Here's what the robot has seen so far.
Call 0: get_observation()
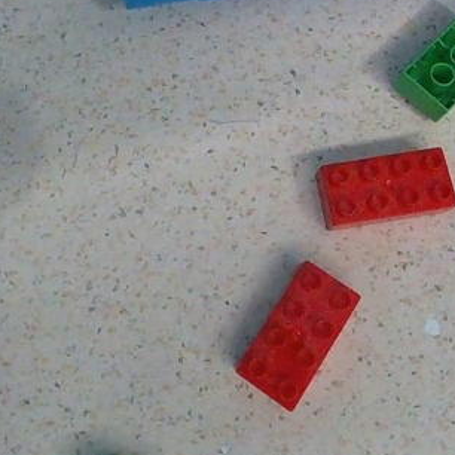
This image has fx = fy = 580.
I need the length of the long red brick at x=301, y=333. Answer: ~6.2 centimetres
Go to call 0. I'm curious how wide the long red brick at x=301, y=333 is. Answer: ~3.3 centimetres
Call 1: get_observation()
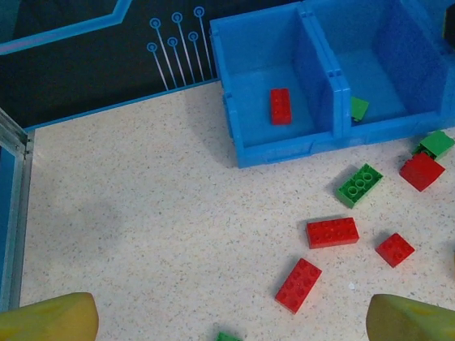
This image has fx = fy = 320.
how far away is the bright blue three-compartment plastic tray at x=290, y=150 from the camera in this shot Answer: ~46.1 centimetres
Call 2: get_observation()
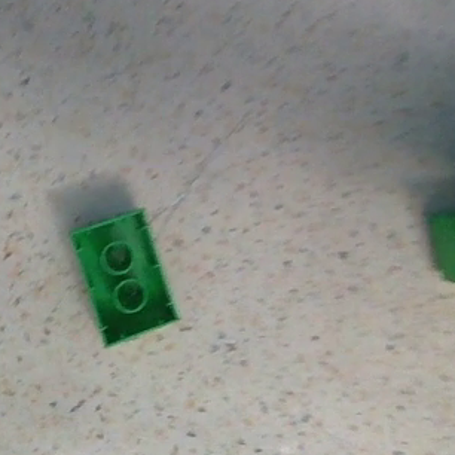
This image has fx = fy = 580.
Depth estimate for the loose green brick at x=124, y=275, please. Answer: ~24.0 centimetres
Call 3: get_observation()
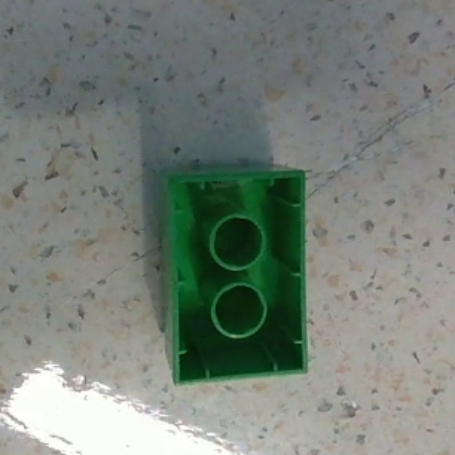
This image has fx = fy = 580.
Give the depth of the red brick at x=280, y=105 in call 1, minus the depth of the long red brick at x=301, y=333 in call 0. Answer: 25.7 centimetres
